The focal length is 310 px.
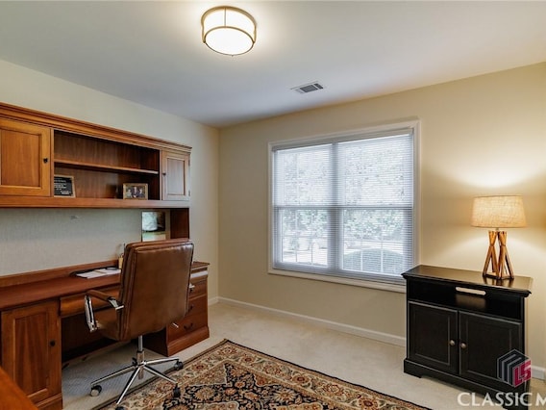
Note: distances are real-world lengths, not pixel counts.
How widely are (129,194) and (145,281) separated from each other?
4.36 feet

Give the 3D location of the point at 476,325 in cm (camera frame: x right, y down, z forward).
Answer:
(152, 90, 231)

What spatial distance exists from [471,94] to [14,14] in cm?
352

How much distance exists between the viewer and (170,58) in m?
2.40

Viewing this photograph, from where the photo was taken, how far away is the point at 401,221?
3.17 meters

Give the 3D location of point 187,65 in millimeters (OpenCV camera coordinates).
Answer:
(-708, -1155, 2534)

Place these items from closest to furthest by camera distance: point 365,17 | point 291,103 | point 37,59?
point 365,17
point 37,59
point 291,103

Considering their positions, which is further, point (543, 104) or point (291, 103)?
point (291, 103)

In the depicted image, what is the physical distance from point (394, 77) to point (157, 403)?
10.8 ft

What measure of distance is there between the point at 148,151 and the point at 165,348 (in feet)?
6.61

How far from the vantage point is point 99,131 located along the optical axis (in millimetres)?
2707

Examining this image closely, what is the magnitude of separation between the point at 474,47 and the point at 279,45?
4.75ft

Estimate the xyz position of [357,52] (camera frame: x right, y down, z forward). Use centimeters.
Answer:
(64, -117, 235)

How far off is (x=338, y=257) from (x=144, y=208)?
88.3 inches

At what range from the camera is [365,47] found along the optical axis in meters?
2.28

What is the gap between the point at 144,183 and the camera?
3340mm

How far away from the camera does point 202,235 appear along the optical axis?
425 cm

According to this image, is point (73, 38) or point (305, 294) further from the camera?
point (305, 294)

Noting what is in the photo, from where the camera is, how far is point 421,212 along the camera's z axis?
9.97ft

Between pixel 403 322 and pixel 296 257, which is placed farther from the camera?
pixel 296 257

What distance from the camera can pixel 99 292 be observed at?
88.3 inches

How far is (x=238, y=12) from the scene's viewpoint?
183cm

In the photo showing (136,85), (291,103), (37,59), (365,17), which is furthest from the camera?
(291,103)
